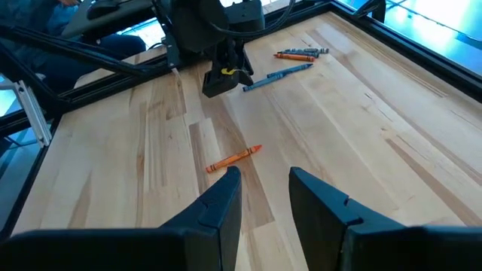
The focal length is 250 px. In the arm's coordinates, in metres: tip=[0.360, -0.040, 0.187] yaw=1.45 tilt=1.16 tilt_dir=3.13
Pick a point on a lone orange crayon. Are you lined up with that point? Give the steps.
Lone orange crayon: pixel (234, 157)
Going straight down, the gripper lands: below the image
Offset right in the image: about -0.078 m
Offset up in the image: about 0.176 m
Image right, in the arm's axes = (cos(yaw), sin(yaw)) = (cos(1.45), sin(1.45)) = (0.121, 0.993)
Image up, in the arm's axes = (-sin(yaw), cos(yaw)) = (-0.993, 0.121)
Move = offset right * image right + offset up * image up = -0.078 * (0.121, 0.993) + 0.176 * (-0.993, 0.121) = (-0.184, -0.056) m
New position = tip + move = (0.360, -0.040) + (-0.184, -0.056) = (0.176, -0.096) m
Length of the move = sqrt((-0.184)^2 + (-0.056)^2) = 0.192 m
Lined up (within 0.02 m)? 0.192 >= 0.02, so no
